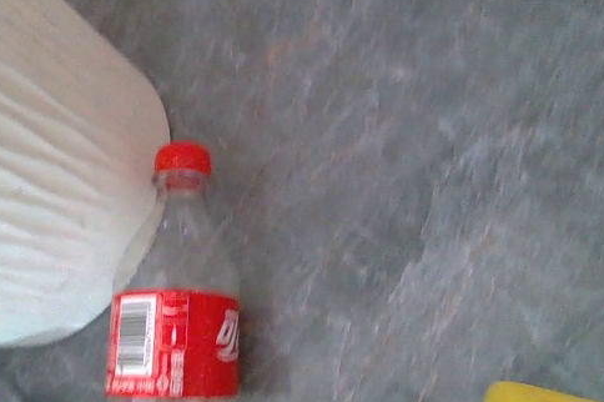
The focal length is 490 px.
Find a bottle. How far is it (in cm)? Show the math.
Pixel: (174, 331)
Opposite edges: (110, 331), (237, 335)
Size in pixels = √((237 − 110)² + (335 − 331)²) = 127 px
Real size ≈ 5.7 cm
Depth = focal length × real size / size in pixels = 490 × 5.7 / 127 = 22.0 cm
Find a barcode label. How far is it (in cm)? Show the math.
Pixel: (137, 308)
Opposite edges: (133, 375), (139, 296)
Size in pixels = √((139 − 133)² + (375 − 296)²) = 79 px
Real size ≈ 3.3 cm
Depth = focal length × real size / size in pixels = 490 × 3.3 / 79 = 20.5 cm
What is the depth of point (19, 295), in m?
0.244
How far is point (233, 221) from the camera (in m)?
0.275
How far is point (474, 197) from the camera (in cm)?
21.4
